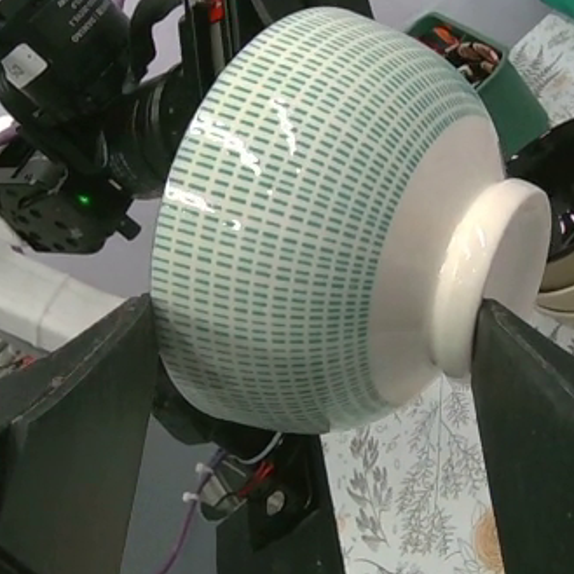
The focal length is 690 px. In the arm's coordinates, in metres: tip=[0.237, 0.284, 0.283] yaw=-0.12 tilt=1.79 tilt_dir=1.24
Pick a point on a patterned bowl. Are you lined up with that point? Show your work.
Patterned bowl: at (341, 210)
Spot straight below the gripper: (317, 313)
Gap right in the picture ≈ 0.024 m
Gap up in the picture ≈ -0.006 m, after correcting for the viewing angle (in raw pixels, the point is above the landing spot)
Picture right, in the arm's axes = (cos(yaw), sin(yaw)) = (cos(-0.12), sin(-0.12)) = (0.993, -0.120)
Picture up, in the arm's axes = (-sin(yaw), cos(yaw)) = (0.120, 0.993)
Move = gap right · picture right + gap up · picture up = 0.024 · (0.993, -0.120) + (-0.006) · (0.120, 0.993) = (0.023, -0.009) m
Target = tip + move = (0.237, 0.284) + (0.023, -0.009) = (0.260, 0.275) m
Distance to move = √(0.023² + (-0.009)²) = 0.025 m
Lined up (within 0.02 m)? 0.025 ≥ 0.02, so no
